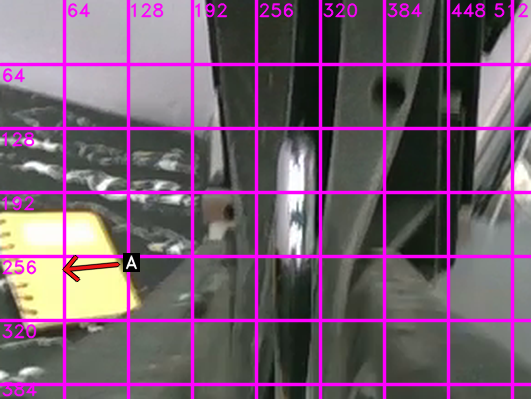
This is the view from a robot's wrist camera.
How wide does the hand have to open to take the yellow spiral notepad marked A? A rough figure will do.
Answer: Best guess: 8 cm.
